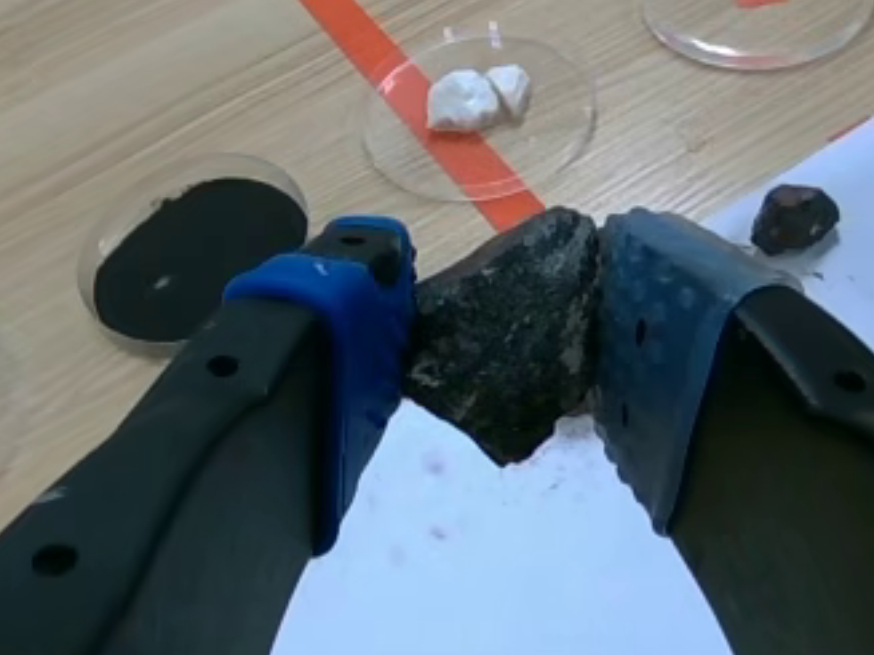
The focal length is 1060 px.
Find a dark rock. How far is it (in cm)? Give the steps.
Position in the image: (498, 332)
Endpoints: (414, 321), (595, 343)
Span in the image = sqrt((595 - 414)**2 + (343 - 321)**2) = 182 px
Real span ~ 2.3 cm
Distance = focal length * real span / span in the image = 1060 * 2.3 / 182 = 13.4 cm
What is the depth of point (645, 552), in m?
0.294
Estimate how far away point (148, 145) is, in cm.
44.1
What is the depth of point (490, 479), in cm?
31.7
